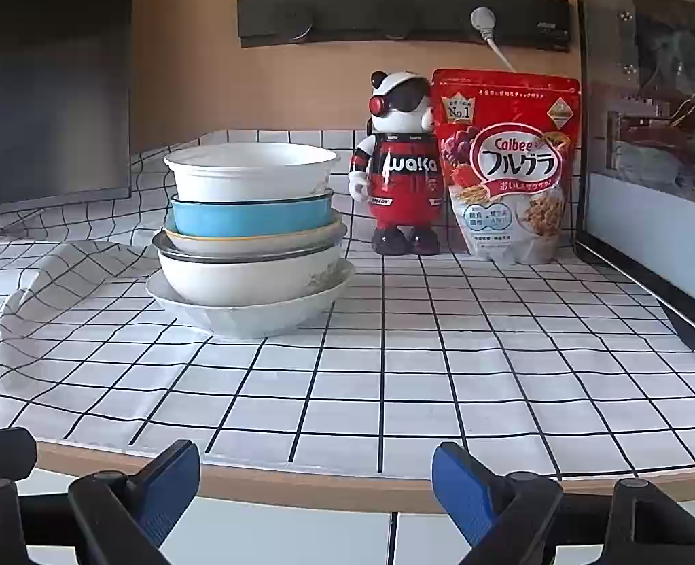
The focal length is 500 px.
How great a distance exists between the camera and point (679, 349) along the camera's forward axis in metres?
0.378

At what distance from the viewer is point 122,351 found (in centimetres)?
38.9

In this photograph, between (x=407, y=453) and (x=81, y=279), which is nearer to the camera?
(x=407, y=453)

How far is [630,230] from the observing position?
0.519 m

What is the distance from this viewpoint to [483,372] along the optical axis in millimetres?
352

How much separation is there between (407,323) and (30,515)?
38.8 centimetres

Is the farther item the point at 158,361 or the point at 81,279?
the point at 81,279

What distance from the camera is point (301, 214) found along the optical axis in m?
0.394

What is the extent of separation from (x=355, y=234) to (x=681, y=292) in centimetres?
45.2

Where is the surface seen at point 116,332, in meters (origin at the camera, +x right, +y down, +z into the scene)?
(-0.210, 0.043, 0.427)

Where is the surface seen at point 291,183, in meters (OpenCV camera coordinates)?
(-0.042, -0.077, 0.384)

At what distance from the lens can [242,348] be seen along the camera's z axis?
39.3cm

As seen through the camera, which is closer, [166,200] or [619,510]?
[619,510]

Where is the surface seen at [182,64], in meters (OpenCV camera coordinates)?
(-0.255, -0.353, 0.726)

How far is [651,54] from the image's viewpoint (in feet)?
1.413

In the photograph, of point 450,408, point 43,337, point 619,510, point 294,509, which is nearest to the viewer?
point 619,510

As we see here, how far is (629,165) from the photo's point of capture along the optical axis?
51.7 cm

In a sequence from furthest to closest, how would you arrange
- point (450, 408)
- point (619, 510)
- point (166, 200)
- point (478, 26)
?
1. point (166, 200)
2. point (478, 26)
3. point (450, 408)
4. point (619, 510)

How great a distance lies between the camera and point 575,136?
63.7cm

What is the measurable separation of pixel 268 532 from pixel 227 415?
0.088 metres

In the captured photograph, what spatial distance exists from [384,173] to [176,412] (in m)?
0.430

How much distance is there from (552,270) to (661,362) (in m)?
0.269

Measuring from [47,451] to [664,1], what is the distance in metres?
0.644
